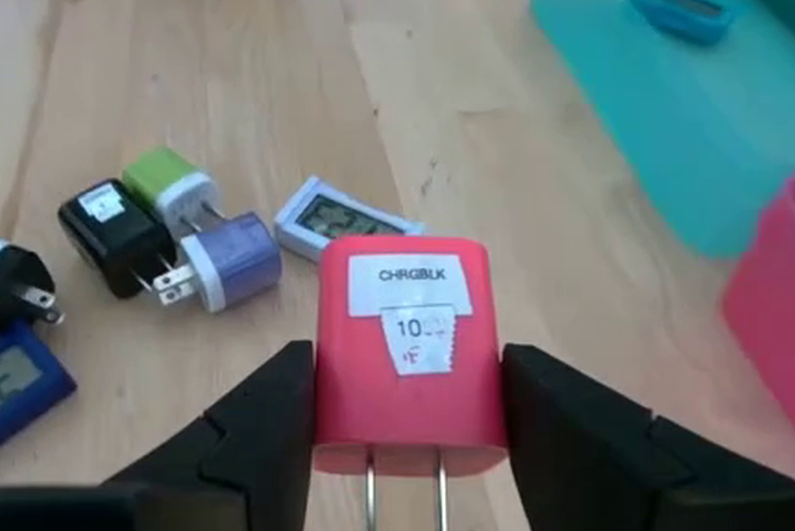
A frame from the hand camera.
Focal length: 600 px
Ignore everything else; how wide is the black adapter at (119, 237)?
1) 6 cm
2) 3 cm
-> 2)
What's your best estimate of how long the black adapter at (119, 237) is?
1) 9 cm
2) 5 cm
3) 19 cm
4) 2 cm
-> 2)
